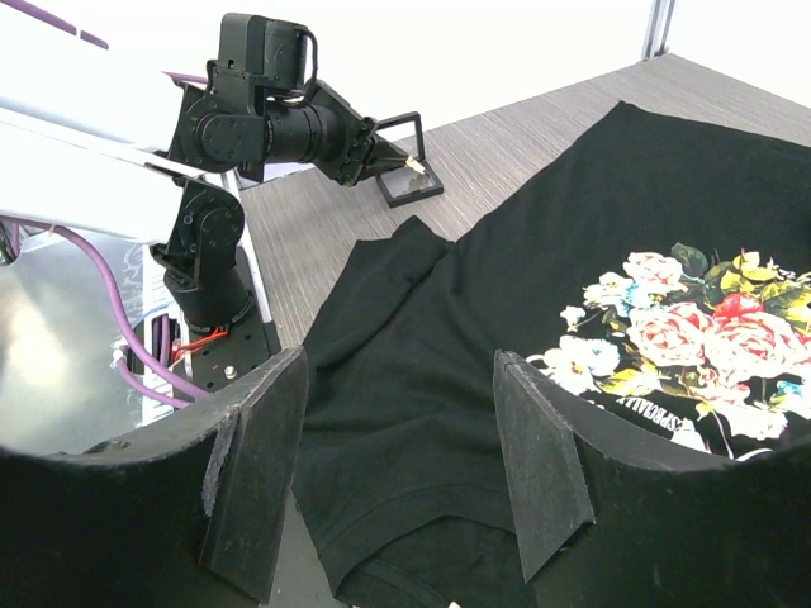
Whether the garment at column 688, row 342 is to the gripper's right. (Y/N) Y.
How far forward is the garment, measured from the fingertips along where the gripper points? Give it in m. 0.151
